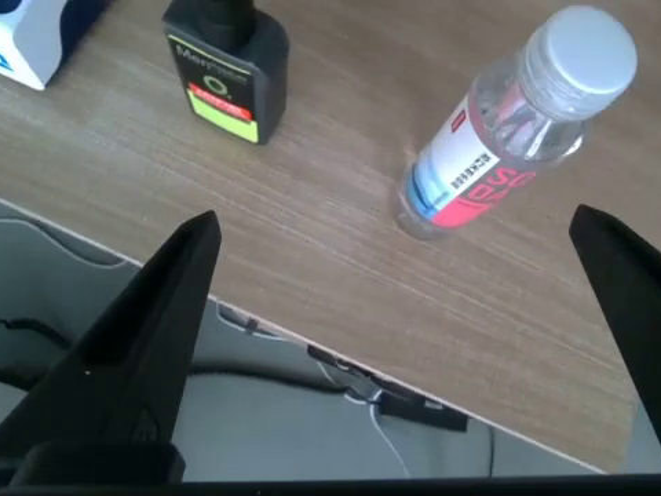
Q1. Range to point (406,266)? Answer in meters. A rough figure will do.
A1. 0.33m

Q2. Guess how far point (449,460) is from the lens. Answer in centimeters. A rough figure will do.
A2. 103cm

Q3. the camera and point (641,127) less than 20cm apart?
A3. nope

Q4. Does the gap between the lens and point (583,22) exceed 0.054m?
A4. yep

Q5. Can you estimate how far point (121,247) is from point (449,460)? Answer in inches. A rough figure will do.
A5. 38in

